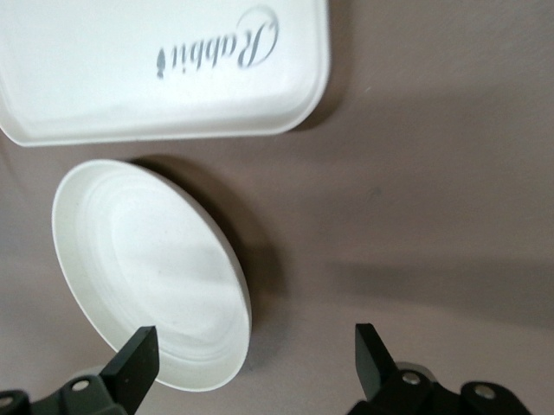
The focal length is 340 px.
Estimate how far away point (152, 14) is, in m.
0.19
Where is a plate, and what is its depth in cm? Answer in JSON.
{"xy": [144, 257], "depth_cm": 28.0}
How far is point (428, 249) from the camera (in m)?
0.17
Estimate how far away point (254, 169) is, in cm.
20.4
